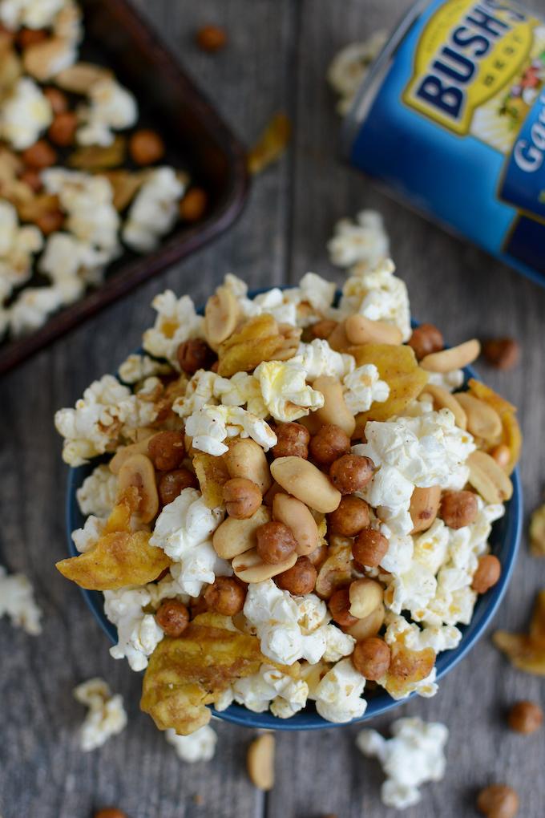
From this photo, how wide is the blue bowl? A rough figure will do.
0.12 m
Roughly how long would you say the peanut at (305,483) is? A rough figure will do.
0.02 m
I'm about to grab the popcorn piece at (413,461). How wide is it? A rough figure will do.
0.03 m
Distance of the blue bowl from the lens? A rough figure will do.
0.35 m
Find the true width of the peanut at (305,483). A rough figure will do.
0.01 m
